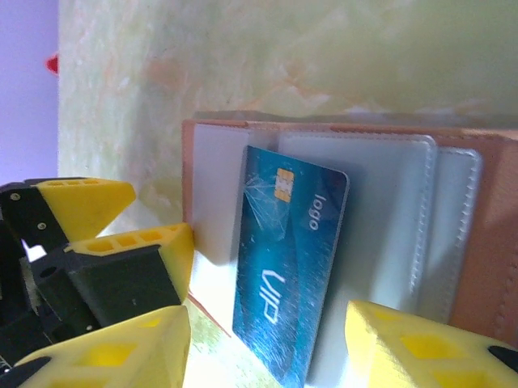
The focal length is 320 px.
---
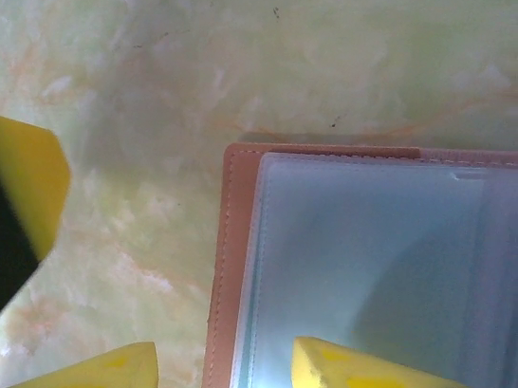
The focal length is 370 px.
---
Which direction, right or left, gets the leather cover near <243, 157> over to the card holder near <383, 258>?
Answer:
right
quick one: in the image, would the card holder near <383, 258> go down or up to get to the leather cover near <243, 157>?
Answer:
up
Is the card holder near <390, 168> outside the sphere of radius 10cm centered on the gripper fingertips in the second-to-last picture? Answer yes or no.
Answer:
No
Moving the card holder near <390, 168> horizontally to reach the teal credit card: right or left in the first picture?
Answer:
left
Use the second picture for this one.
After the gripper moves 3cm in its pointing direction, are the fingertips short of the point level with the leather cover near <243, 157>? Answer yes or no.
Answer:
Yes
